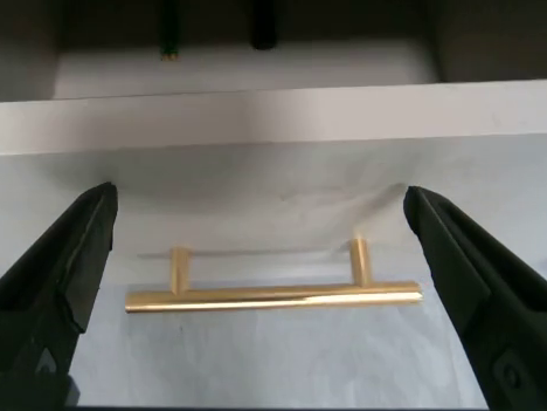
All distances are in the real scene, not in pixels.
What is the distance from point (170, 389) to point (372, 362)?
31.6 centimetres

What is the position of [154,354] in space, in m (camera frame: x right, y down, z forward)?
(-0.190, 0.237, 0.591)

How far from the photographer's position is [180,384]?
579mm

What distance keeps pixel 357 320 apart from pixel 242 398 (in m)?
0.22

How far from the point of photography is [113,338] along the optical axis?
23.39 inches

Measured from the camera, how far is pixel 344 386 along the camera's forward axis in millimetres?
595

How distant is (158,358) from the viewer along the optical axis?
1.932 ft

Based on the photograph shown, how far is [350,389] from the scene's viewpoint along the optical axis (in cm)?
59.5

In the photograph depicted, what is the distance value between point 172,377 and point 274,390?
159 millimetres

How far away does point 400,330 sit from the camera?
626 millimetres

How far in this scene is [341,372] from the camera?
1.969ft

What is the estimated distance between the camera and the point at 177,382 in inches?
22.83

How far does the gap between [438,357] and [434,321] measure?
0.178 ft

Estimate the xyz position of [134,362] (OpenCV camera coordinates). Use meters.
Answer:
(-0.220, 0.249, 0.584)

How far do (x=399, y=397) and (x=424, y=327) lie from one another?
115 millimetres

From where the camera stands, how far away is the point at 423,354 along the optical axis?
61.8 cm

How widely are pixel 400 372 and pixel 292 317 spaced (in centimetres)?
18.2

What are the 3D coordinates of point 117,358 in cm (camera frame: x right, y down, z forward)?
(-24.9, 24.5, 58.5)
